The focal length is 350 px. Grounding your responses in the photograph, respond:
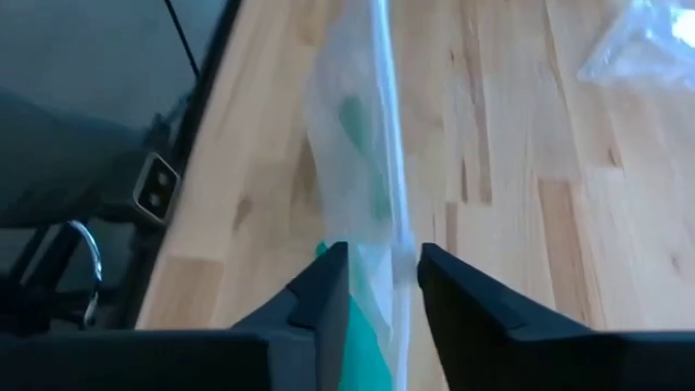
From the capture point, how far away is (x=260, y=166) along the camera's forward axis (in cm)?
31.4

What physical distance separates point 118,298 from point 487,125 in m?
0.352

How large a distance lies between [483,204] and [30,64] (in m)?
1.400

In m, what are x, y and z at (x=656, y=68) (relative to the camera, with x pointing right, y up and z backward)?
(0.339, 0.143, -0.390)

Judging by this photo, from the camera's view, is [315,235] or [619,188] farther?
[619,188]

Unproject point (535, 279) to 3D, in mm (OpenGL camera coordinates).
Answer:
(148, -67, -283)

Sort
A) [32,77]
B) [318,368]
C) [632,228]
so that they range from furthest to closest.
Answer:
[32,77] → [632,228] → [318,368]

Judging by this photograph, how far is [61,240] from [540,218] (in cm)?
40.2

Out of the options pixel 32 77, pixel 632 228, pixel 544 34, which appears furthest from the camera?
pixel 32 77

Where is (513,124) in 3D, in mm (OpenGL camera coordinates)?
(158, 72, -348)

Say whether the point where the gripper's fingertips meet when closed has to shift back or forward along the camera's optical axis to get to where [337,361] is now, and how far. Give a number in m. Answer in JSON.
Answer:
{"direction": "back", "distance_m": 0.028}

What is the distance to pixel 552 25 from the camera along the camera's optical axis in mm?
412

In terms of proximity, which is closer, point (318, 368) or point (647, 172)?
point (318, 368)

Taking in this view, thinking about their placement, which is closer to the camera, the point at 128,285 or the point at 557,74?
the point at 128,285

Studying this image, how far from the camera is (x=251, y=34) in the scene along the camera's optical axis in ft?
1.257

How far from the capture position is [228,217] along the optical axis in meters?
0.293

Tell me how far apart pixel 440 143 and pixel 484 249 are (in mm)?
107

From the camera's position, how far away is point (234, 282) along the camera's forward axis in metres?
0.270

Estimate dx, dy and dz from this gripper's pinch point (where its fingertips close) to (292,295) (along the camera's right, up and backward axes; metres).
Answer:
(-0.023, -0.002, 0.038)

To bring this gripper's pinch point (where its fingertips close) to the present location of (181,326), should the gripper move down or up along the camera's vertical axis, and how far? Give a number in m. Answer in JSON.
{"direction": "down", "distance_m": 0.077}

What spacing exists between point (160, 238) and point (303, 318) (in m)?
0.265

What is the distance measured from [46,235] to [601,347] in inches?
14.72

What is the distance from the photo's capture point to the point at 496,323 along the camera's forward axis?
0.061 metres

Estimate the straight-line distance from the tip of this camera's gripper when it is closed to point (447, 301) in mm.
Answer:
31

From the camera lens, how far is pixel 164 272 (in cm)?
27.2

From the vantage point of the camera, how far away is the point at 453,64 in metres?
0.378

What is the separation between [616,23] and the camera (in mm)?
418
